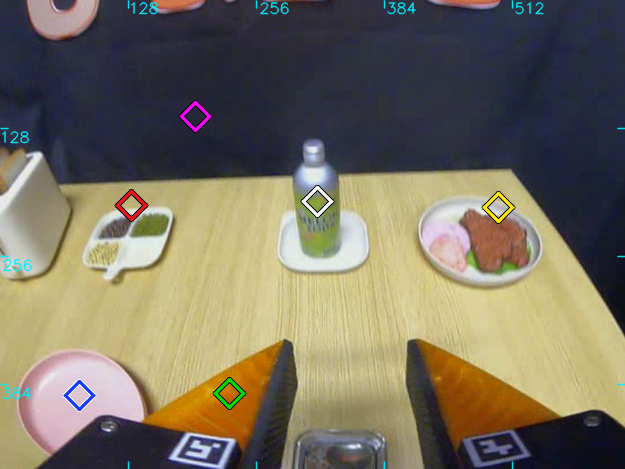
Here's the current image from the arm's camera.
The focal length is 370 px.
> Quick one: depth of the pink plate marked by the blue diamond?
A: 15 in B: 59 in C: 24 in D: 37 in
A: 15 in
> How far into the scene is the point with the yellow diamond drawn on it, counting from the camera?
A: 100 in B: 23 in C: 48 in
B: 23 in
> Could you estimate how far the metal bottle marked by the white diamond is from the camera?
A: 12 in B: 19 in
B: 19 in
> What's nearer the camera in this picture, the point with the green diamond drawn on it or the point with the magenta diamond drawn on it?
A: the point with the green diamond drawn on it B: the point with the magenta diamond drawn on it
A: the point with the green diamond drawn on it
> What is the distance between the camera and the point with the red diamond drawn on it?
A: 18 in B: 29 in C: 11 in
B: 29 in
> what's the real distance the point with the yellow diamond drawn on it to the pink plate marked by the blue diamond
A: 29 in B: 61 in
A: 29 in
